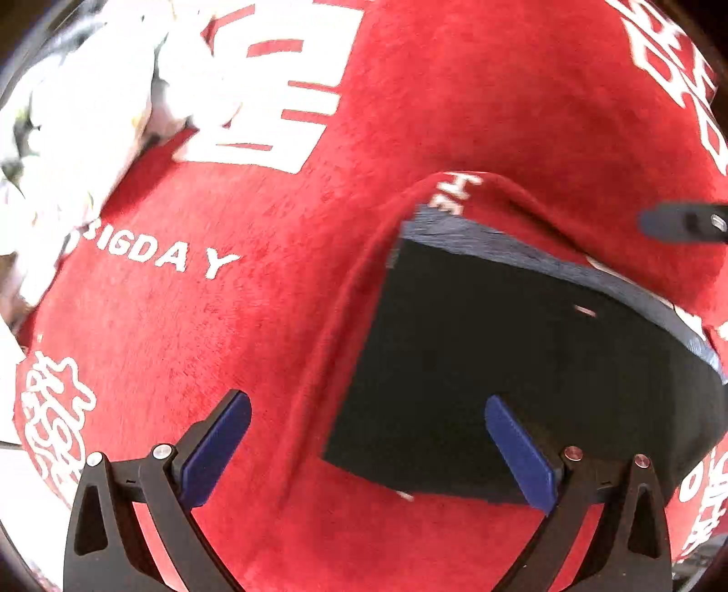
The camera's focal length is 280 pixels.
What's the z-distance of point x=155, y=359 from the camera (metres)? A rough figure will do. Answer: 0.15 metres, roughly.
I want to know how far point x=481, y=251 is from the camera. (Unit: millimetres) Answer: I'd say 178 millimetres.
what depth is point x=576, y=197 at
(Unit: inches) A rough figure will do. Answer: 7 inches, roughly.
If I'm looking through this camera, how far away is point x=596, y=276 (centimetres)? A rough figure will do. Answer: About 17 centimetres from the camera.
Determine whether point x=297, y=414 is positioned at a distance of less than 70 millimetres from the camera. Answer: no
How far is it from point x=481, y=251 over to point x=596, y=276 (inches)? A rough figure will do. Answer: They're about 4 inches apart.
